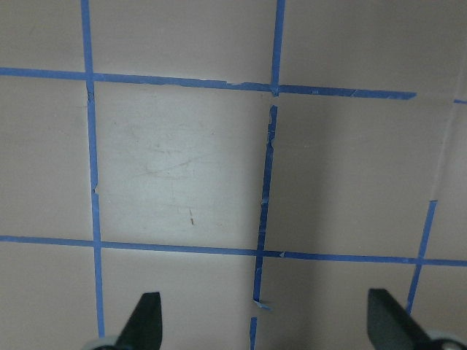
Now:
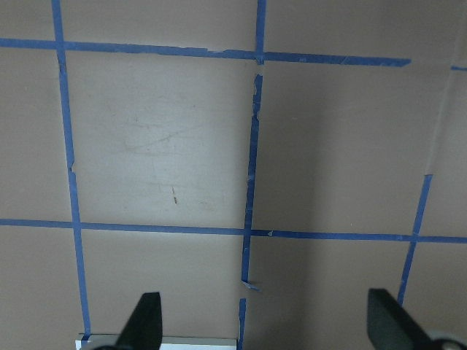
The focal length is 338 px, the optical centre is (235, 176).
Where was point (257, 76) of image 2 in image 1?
[273, 106]
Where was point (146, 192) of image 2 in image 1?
[164, 214]
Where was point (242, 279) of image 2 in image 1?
[254, 298]
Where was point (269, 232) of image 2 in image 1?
[281, 253]
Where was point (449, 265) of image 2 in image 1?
[453, 287]
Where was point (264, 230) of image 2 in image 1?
[276, 251]
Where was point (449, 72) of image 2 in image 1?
[452, 105]
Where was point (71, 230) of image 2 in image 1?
[92, 248]
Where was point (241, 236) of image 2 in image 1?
[253, 257]
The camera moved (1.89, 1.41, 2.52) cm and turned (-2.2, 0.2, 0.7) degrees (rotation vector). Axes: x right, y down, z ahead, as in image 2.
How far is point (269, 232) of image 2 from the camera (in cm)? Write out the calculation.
Match in image 1: (281, 253)
Lens distortion: small
Without the rotation = (281, 253) rotated by (2.2, -0.2, -0.7) degrees = (280, 239)
Shift in x = 280 - 269 = 11 px
Pixels from centre = 280 - 235 = 45 px
Depth = (focal length * move right - pixels from centre * move ahead) / shift = (338 * 1.89 - 45 * 2.52) / 11 = (638.82 - 113.4) / 11 = 525.42 / 11 = 47.8 cm
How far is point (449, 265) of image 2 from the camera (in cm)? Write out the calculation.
Match in image 1: (453, 287)
Lens distortion: small
Without the rotation = (453, 287) rotated by (2.2, -0.2, -0.7) degrees = (450, 270)
Shift in y = 270 - 265 = 5 px, too small to triangulate
Estimated depth ~ 50.4 cm
